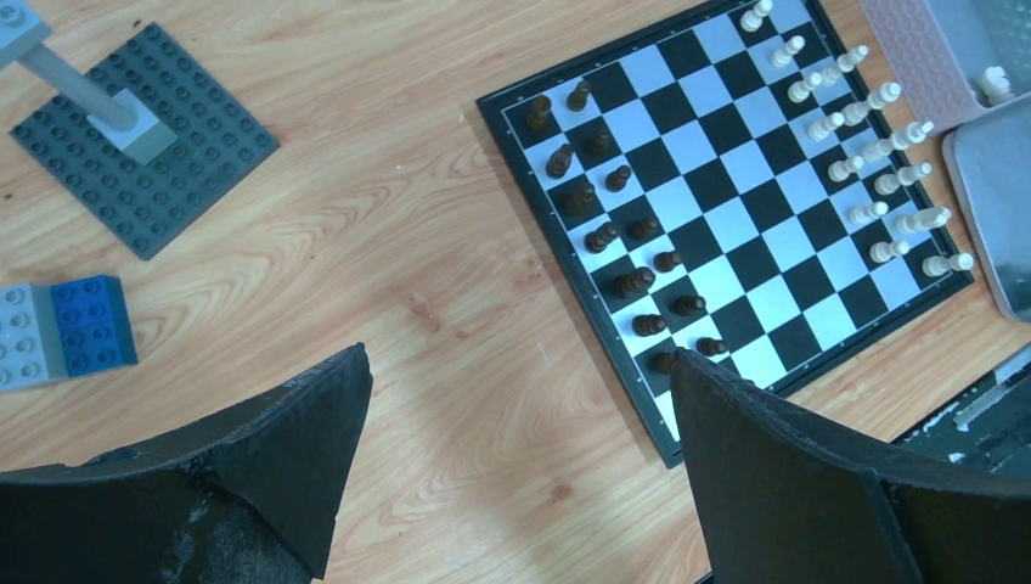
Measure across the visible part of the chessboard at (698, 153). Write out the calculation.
True size ≈ 31.3 cm
Edge pixels: (632, 34), (821, 374)
Apparent size = sqrt((821 - 632)^2 + (374 - 34)^2) = 389 px
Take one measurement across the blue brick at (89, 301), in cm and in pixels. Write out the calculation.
True size ≈ 3.1 cm
Edge pixels: (87, 277), (91, 322)
Apparent size = sqrt((91 - 87)^2 + (322 - 277)^2) = 45 px
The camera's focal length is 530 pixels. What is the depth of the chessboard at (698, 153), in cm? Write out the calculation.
Distance = focal length * true size / apparent size = 530 * 31.3 / 389 = 42.6 cm
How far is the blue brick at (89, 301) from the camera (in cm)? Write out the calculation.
Distance = focal length * true size / apparent size = 530 * 3.1 / 45 = 36.5 cm
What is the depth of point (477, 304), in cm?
40.7
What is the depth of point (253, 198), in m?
0.393
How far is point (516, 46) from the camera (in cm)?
43.5
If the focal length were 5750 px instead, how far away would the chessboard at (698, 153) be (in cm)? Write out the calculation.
Distance = focal length * true size / apparent size = 5750 * 31.3 / 389 = 462.7 cm
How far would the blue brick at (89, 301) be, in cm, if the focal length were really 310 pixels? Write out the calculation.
Distance = focal length * true size / apparent size = 310 * 3.1 / 45 = 21.4 cm
